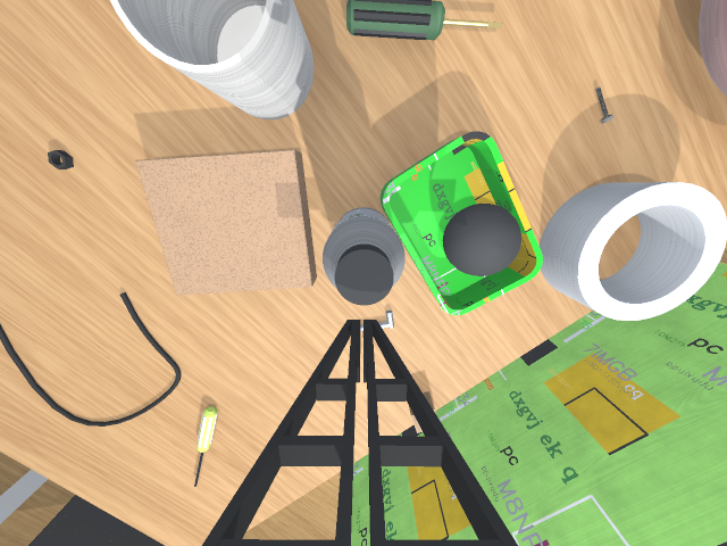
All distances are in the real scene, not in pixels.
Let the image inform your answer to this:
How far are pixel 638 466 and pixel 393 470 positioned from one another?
1.513 feet

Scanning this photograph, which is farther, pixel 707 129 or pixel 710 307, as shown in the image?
pixel 710 307

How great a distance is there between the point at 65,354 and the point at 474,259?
0.412 m

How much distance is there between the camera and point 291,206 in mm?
208

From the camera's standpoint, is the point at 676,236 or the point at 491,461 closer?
the point at 676,236

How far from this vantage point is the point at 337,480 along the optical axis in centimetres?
158.5

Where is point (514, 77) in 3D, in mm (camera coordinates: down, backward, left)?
(-149, -205, -115)

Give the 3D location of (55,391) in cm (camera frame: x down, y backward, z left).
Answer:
(13.1, -29.5, 33.9)

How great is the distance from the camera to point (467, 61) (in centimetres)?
20.2

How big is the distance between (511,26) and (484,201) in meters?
0.123

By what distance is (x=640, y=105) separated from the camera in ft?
0.693

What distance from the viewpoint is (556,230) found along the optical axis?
228mm

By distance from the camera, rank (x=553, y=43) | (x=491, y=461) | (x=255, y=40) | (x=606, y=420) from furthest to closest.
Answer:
(x=491, y=461) > (x=606, y=420) > (x=553, y=43) > (x=255, y=40)

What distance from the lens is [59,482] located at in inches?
13.38

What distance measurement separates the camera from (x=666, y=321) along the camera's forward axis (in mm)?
492

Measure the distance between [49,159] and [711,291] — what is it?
3.019 feet

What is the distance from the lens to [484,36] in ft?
0.647
